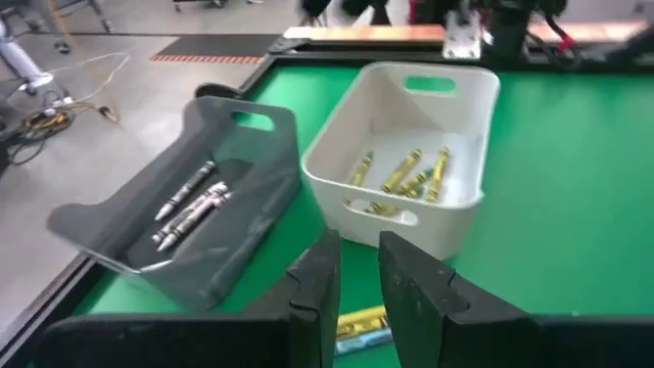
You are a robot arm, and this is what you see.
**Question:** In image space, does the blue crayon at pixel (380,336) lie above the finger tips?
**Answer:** no

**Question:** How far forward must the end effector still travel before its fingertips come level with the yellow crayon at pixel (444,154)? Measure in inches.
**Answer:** approx. 9.9 in

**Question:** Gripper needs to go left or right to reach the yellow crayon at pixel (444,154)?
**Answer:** right

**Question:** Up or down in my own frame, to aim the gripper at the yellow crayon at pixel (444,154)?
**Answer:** down

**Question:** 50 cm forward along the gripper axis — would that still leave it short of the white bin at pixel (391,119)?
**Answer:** no

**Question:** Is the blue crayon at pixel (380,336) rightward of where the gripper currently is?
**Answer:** yes

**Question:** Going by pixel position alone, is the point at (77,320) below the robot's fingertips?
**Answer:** yes

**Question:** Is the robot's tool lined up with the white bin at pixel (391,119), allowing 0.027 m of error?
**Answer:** no

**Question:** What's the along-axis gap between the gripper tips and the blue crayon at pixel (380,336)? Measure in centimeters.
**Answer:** approx. 8.9 cm

